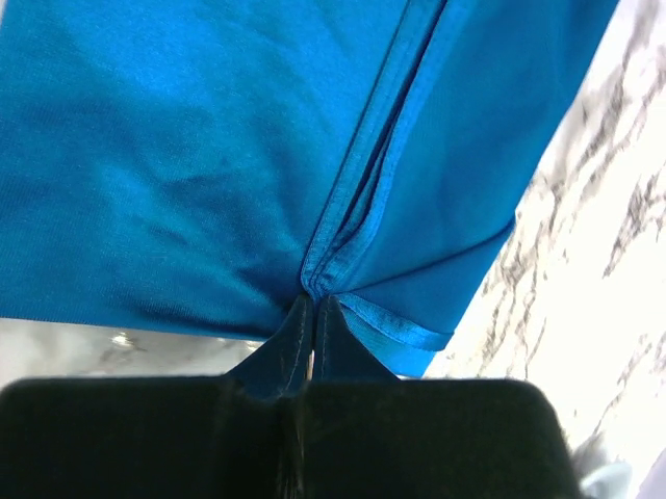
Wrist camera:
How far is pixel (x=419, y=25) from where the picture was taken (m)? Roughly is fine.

0.13 metres or so.

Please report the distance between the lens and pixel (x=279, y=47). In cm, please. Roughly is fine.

Looks like 12 centimetres.

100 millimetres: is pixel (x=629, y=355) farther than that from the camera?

Yes

